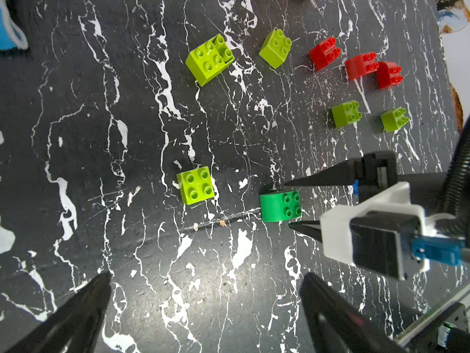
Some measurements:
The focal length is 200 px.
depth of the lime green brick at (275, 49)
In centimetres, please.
25.8 centimetres
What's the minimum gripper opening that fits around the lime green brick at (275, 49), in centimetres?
3.6 centimetres
